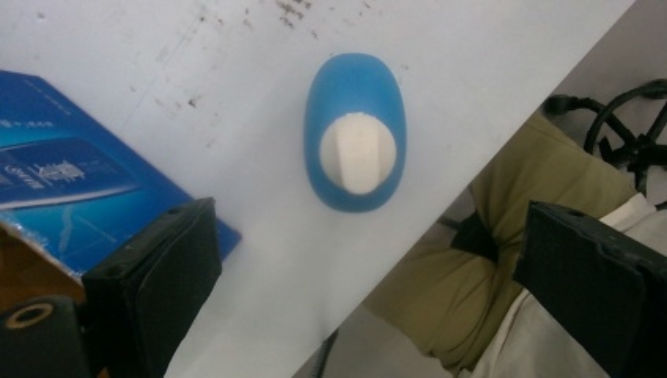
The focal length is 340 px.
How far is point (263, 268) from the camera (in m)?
0.356
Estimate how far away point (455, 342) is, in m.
0.496
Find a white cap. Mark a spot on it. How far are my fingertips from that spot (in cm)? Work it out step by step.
Where the fingertips would meet: pixel (364, 209), depth ≈ 11.2 cm
White cap: pixel (357, 145), depth ≈ 13.7 cm
Forward = object depth − fingertip depth = 13.7 − 11.2 = 2.5 cm
Right of the fingertips ≈ 0.0 cm
Down from the fingertips ≈ -2.4 cm
Distance = √(forward² + right² + down²) = √(2.5² + 0.0² + (-2.4)²) = 3.5 cm
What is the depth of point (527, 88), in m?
0.318
